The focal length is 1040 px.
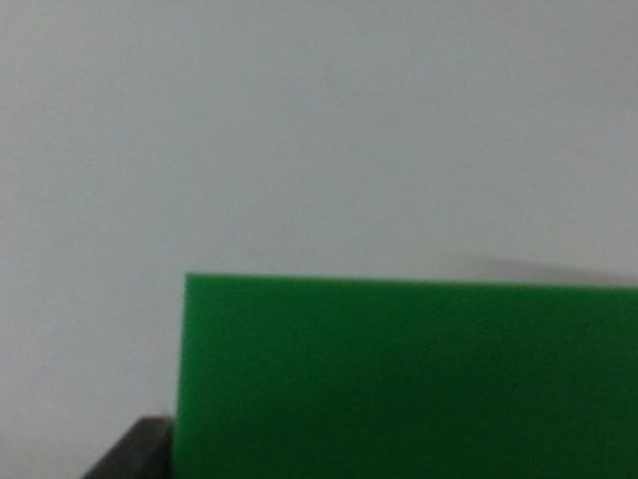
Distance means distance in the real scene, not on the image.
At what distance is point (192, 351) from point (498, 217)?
0.740 ft

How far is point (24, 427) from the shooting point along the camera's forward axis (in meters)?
0.331

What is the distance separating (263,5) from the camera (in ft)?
1.182

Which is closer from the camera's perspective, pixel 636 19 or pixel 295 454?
pixel 295 454

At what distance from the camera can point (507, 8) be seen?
1.120 ft

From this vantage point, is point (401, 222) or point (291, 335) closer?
point (291, 335)

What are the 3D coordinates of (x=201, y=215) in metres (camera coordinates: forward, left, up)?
(0.341, 0.038, 0.008)

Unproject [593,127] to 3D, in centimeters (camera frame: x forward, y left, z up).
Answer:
(32.3, -8.6, 3.5)

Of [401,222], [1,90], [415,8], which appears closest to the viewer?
[401,222]

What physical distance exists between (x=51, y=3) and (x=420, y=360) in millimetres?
310

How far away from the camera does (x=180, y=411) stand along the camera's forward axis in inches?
4.11

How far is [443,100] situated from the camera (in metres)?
0.336

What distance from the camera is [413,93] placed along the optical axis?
0.339m

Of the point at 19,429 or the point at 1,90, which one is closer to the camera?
the point at 19,429

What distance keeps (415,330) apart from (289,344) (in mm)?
13

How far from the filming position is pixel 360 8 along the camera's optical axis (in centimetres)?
35.2

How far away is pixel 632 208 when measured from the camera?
12.30 inches

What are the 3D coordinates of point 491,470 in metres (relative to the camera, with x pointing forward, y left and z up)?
(0.102, -0.017, -0.023)

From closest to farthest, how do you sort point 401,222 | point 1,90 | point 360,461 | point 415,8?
1. point 360,461
2. point 401,222
3. point 415,8
4. point 1,90

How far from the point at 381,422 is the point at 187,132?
0.259 metres

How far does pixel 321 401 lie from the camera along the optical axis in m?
0.104

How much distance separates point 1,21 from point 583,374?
0.325 m

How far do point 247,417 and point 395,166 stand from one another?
0.234 meters
